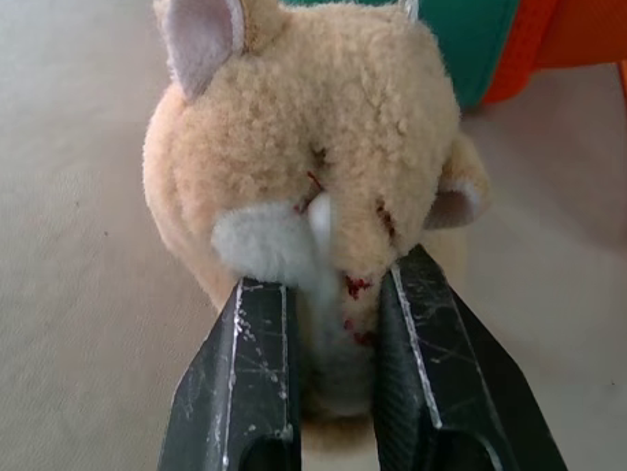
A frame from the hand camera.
(1) How far from the camera would you say the little beige plush charm seen at x=311, y=164 is?
Solution: Around 7.5cm.
(2) How far does the little beige plush charm seen at x=311, y=164 sit from point x=401, y=253?
Solution: Around 1.8cm.
(3) At what distance from the camera does point x=538, y=206 appear?
Solution: Around 14.4cm.
(4) How far is point x=32, y=41 from me, looking through this camera?
Solution: Around 14.6cm.
(5) I need to know if point x=238, y=10 is closer than 3cm to the camera. Write 1 for yes and 0 for no.
Solution: 0
(6) Give me the range from the camera to point x=389, y=303.
Solution: Around 7.2cm.
(7) Which one is farther, camera-wise: point x=312, y=429 or point x=563, y=26?
Solution: Point x=563, y=26.
(8) how about point x=401, y=253, is it farther than 3.1cm from the camera
Write 1 for yes and 0 for no.
Solution: 1
